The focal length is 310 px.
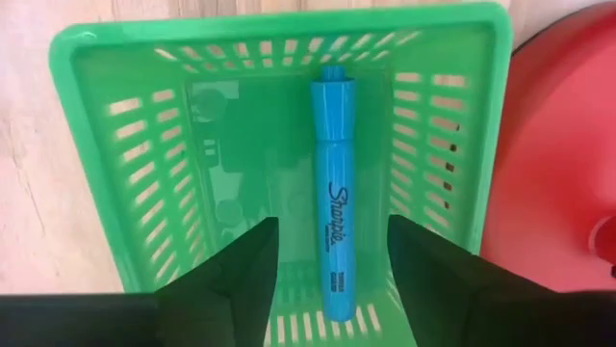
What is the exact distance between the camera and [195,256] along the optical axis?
0.445 ft

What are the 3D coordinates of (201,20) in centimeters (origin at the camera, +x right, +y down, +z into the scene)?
(-2.4, -3.5, 7.1)

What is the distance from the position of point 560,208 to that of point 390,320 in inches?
3.74

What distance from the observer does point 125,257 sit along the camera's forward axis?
88 mm

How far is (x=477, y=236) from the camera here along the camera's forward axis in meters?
0.102

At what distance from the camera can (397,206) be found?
0.141 m

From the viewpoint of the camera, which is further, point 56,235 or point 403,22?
point 56,235

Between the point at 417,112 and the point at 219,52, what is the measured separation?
73mm

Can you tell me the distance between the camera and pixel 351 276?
0.150 metres

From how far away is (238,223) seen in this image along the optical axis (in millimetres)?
151

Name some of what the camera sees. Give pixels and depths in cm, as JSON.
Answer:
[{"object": "blue marker", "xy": [334, 194], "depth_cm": 13.1}]

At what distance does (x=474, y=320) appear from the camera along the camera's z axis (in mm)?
61

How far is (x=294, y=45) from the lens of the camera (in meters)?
0.089

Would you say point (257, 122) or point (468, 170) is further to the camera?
point (257, 122)

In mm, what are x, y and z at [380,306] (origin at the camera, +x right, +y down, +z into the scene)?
(40, 69, 164)

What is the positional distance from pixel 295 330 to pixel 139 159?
11.4cm
